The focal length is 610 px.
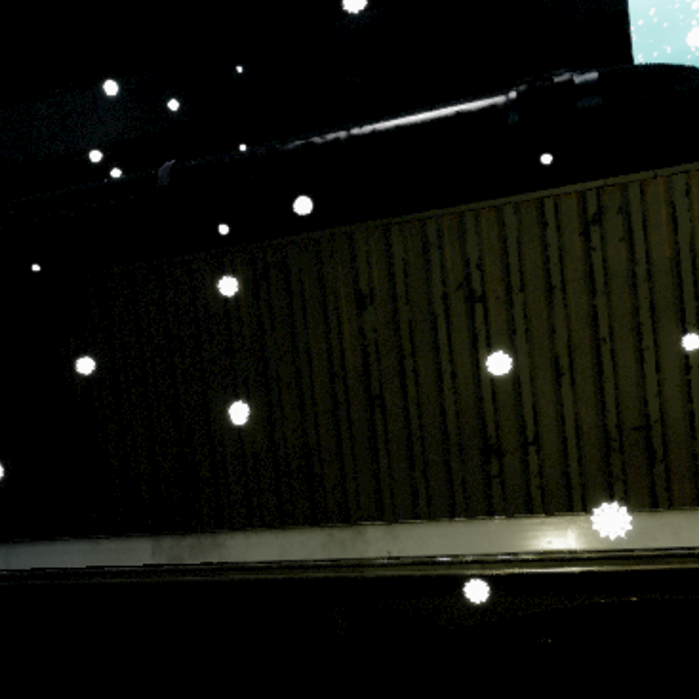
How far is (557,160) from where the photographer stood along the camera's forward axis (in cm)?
818

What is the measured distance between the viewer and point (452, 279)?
4871 millimetres

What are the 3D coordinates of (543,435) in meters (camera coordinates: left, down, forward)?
(-1.44, 0.67, 4.70)

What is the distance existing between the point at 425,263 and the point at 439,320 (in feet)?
1.50

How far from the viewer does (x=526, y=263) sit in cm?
478

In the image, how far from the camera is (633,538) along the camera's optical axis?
14.4 feet

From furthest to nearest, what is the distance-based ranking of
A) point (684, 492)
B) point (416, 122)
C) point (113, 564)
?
point (416, 122) > point (113, 564) > point (684, 492)

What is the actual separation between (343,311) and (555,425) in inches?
72.3

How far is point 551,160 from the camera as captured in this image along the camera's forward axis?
26.8 feet

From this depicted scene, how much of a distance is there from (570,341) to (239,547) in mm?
3058

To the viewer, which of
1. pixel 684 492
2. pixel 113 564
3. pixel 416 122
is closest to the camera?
pixel 684 492

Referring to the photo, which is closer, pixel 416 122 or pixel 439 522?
pixel 439 522

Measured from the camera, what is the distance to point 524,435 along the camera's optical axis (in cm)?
469

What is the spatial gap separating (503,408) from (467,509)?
83 cm

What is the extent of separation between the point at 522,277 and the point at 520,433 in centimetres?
117

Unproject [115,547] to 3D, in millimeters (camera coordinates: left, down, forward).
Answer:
(2100, 1784, 5124)

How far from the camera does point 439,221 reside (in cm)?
488

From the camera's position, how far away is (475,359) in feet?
15.7

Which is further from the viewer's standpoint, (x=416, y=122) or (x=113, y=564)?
(x=416, y=122)

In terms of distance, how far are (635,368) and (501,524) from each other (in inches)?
58.3

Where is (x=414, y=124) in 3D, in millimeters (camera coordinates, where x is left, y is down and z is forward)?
(-784, -2820, 8278)

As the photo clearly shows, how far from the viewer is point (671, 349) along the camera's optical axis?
4.59 m

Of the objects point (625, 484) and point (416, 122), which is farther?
point (416, 122)
